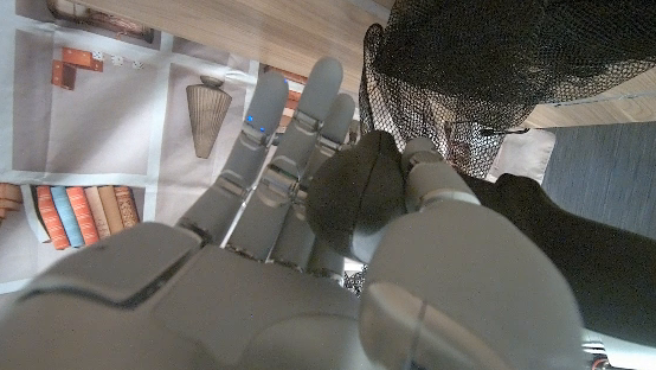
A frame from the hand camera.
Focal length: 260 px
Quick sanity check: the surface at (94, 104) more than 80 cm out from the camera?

No.

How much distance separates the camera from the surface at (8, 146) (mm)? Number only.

365

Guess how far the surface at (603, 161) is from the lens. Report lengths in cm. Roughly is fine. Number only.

146

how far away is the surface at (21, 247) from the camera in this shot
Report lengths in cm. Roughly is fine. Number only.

37

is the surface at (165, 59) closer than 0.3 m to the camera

No.

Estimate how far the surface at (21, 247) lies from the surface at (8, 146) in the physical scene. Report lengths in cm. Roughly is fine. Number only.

14

